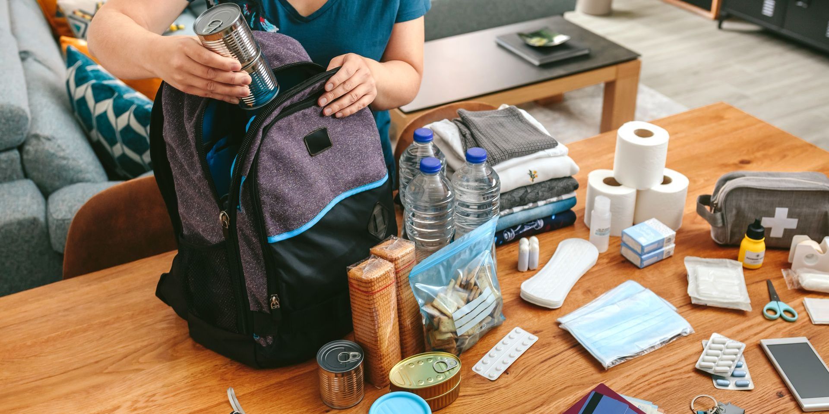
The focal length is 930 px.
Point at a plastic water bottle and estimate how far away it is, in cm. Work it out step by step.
Position in the image: (429, 209)
Endpoints: (427, 257), (431, 156)
Span in pixels = sqrt((431 - 427)**2 + (257 - 156)**2) = 101 px
Physical span ~ 16.1 cm
Depth = focal length * physical span / span in pixels = 930 * 16.1 / 101 = 148.2 cm
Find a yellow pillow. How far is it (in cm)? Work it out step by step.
Position in the image: (133, 83)
Endpoints: (61, 37), (156, 91)
Span in pixels = sqrt((156 - 61)**2 + (91 - 37)**2) = 109 px
Physical span ~ 30.2 cm
Depth = focal length * physical span / span in pixels = 930 * 30.2 / 109 = 257.7 cm
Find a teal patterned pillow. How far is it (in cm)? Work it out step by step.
Position in the image: (109, 116)
Endpoints: (70, 46), (143, 172)
Span in pixels = sqrt((143 - 70)**2 + (172 - 46)**2) = 146 px
Physical span ~ 35.7 cm
Depth = focal length * physical span / span in pixels = 930 * 35.7 / 146 = 227.4 cm
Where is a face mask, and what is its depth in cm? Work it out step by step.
Position in the image: (625, 324)
Endpoints: (562, 327), (683, 319)
Span in pixels = sqrt((683 - 562)**2 + (327 - 319)**2) = 121 px
Physical span ~ 18.9 cm
Depth = focal length * physical span / span in pixels = 930 * 18.9 / 121 = 145.3 cm
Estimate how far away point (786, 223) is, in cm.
155.9
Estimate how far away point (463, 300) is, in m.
1.395
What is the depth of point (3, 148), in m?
2.150
